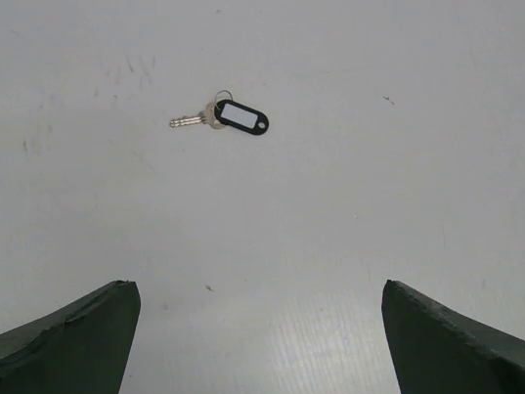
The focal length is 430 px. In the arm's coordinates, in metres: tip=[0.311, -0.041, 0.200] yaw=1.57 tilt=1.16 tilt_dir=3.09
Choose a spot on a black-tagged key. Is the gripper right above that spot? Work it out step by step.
Black-tagged key: pixel (223, 115)
Where the gripper would land: (232, 329)
Offset right in the image ~ -0.012 m
Offset up in the image ~ 0.178 m
Image right, in the arm's axes = (cos(yaw), sin(yaw)) = (cos(1.57), sin(1.57)) = (0.001, 1.000)
Image up, in the arm's axes = (-sin(yaw), cos(yaw)) = (-1.000, 0.001)
Move = offset right * image right + offset up * image up = -0.012 * (0.001, 1.000) + 0.178 * (-1.000, 0.001) = (-0.178, -0.012) m
New position = tip + move = (0.311, -0.041) + (-0.178, -0.012) = (0.133, -0.053) m
Length of the move = sqrt((-0.178)**2 + (-0.012)**2) = 0.178 m
Lined up (within 0.02 m)? 0.178 >= 0.02, so no
